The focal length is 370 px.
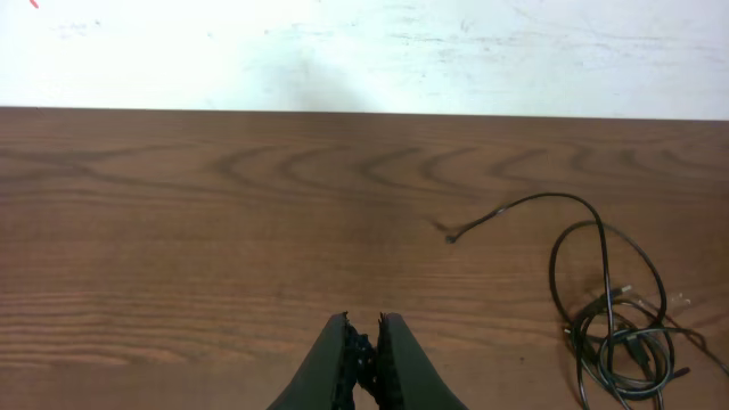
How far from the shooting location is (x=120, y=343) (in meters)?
0.405

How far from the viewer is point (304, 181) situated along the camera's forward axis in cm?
51.5

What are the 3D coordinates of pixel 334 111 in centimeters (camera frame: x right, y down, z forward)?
(-5.1, -14.7, 57.5)

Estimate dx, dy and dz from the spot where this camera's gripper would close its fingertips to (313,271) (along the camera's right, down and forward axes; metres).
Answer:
(-0.065, 0.048, 0.364)

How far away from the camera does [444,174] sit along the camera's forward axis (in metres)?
0.541

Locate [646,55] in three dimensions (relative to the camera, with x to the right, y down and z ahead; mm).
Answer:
(384, -207, 503)

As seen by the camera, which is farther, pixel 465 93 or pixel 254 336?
pixel 465 93

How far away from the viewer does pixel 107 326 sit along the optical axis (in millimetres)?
411

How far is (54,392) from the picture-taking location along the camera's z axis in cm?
37.9

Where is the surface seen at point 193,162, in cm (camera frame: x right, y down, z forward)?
(-24.3, -6.0, 51.4)

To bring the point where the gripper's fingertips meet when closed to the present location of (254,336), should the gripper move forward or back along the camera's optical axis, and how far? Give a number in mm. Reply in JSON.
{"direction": "forward", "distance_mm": 325}

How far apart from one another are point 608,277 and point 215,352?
1.650 ft

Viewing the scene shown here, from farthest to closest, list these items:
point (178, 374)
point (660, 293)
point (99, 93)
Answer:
point (99, 93)
point (660, 293)
point (178, 374)

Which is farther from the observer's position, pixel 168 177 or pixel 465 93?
pixel 465 93

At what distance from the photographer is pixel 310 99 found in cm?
55.0

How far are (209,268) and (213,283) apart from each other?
2.0cm

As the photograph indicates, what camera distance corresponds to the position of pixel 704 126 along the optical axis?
2.074 feet

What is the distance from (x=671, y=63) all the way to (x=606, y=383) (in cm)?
44.5

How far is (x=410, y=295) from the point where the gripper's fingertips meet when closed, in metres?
0.373

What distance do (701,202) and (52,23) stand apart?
0.903 meters

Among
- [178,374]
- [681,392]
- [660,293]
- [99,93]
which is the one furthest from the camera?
[99,93]

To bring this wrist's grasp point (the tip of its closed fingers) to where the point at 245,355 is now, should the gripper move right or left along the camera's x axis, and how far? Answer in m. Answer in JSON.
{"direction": "left", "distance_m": 0.135}

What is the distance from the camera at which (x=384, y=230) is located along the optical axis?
1.615 ft

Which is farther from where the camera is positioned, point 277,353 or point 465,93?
point 465,93

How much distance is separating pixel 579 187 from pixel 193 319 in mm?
557

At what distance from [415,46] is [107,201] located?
447mm

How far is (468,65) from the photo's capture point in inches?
19.94
